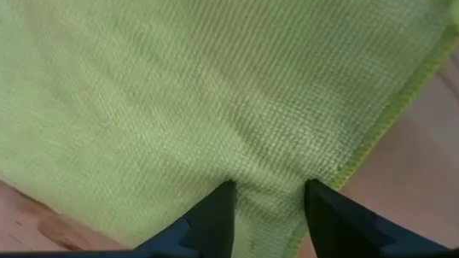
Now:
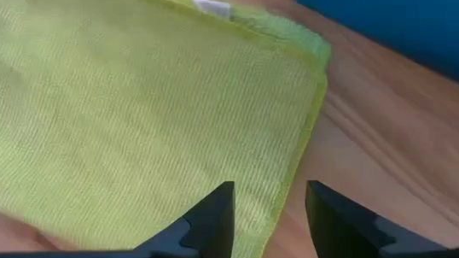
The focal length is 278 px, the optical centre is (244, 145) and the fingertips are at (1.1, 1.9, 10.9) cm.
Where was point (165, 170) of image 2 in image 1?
[186, 127]
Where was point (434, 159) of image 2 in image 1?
out of view
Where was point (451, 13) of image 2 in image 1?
out of view
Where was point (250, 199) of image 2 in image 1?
[296, 179]
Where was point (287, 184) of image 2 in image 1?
[354, 164]
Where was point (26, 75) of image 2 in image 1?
out of view
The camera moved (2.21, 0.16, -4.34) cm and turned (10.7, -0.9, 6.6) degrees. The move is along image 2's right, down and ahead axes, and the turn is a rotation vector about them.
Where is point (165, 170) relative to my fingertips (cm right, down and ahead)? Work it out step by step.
Match in image 1: (186, 127)
Lens distortion: small
With the camera's turn undone = (186, 127) rotated by (-10.7, 0.9, -6.6) degrees = (191, 186)
Disparity in x = 191 - 165 = 26 px
Pixels from centre = 191 - 244 = -53 px
Depth = (focal length × move right - pixels from centre × move ahead) / disparity = (278 × 2.21 - (-53) × (-4.34)) / 26 = (614.38 - 230.02) / 26 = 384.36 / 26 = 14.8 cm
Right of the camera = (x - centre x) × depth / focal length = (165 - 244) × 14.8 / 278 = -4.2 cm
Down from the camera = (y - centre y) × depth / focal length = (170 - 145) × 14.8 / 278 = 1.3 cm
From the fingertips = (right, down, depth) - fingertips = (-4.2, 1.3, 14.8) - (1.1, 1.9, 10.9) = (-5.3, -0.6, 3.9) cm
Would closing now pinch that exact spot? no
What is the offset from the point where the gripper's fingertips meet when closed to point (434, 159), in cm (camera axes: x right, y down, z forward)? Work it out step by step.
Match in image 1: out of view, so can't triangulate
Depth by eye ≈ 14.2 cm
Right of the camera = (x - centre x) × depth / focal length = (434 - 244) × 14.2 / 278 = 9.7 cm
Down from the camera = (y - centre y) × depth / focal length = (159 - 145) × 14.2 / 278 = 0.7 cm
From the fingertips = (right, down, depth) - fingertips = (9.7, 0.7, 14.2) - (1.1, 1.9, 10.9) = (8.6, -1.2, 3.3) cm
Would closing now pinch that exact spot? no
